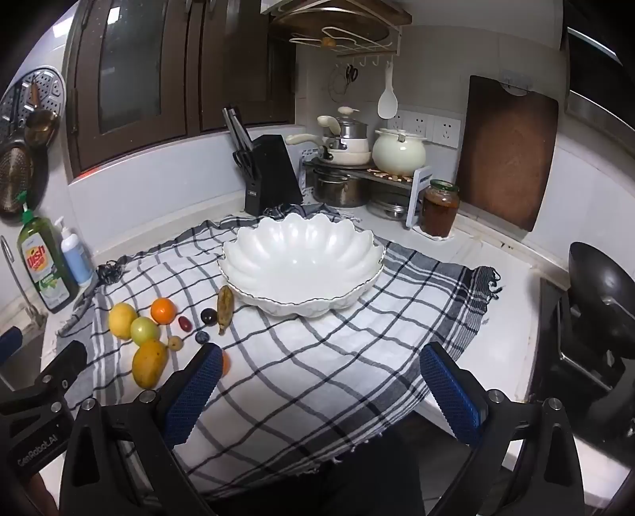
[request] Estimate the camera's range to the white bowl at x=357, y=254. Tell me briefly.
[reply] Somewhere near 18.5 inches.
[request] From the camera, how far is pixel x=279, y=416? Tell me briefly.
[reply] 9.7 inches or so.
[request] Given pixel x=260, y=337 and pixel x=283, y=438, return the one farther from the camera. Tell me briefly.
[reply] Pixel x=260, y=337 is the more distant one.
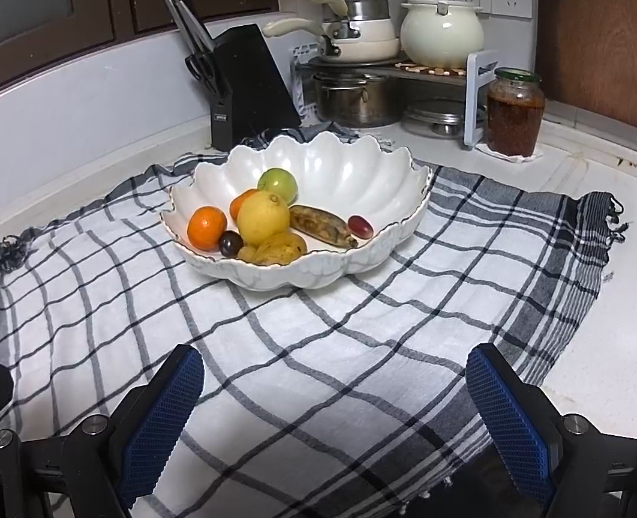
[request] Estimate the camera's range to the counter at x=629, y=342. Tell me briefly.
[reply] Somewhere near 9.4 inches.
[request] From the camera, how far is pixel x=263, y=237? Tell me briefly.
[reply] 14.0 inches or so.
[request] Given pixel x=264, y=120 and pixel x=532, y=115, return the one farther from the camera. Tell me briefly.
[reply] Pixel x=264, y=120 is the more distant one.
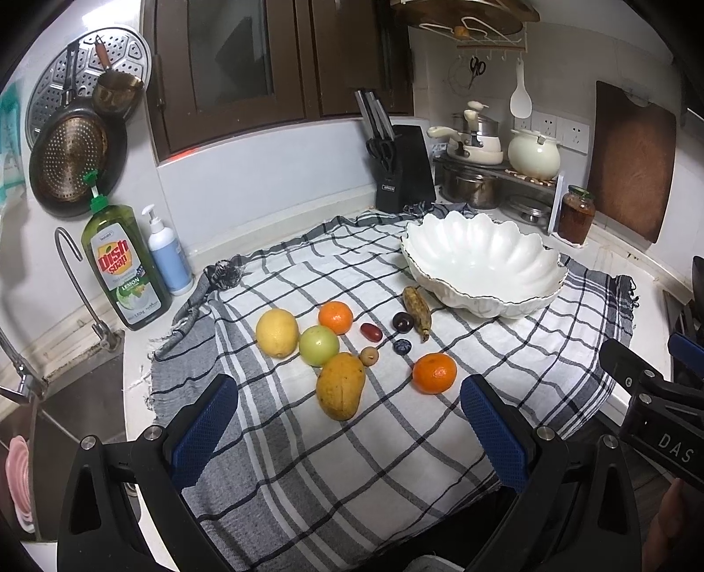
[request] Estimate the camera's range to the checked cloth at x=352, y=462. Tell me briefly.
[reply] Somewhere near 8.8 inches.
[request] From the camera, how far is the white scalloped bowl at x=484, y=260? Tell me briefly.
[reply] 18.4 inches or so.
[request] Given pixel x=435, y=362 and pixel x=239, y=111, return the one farther from the camera. Tell me briefly.
[reply] Pixel x=239, y=111 is the more distant one.
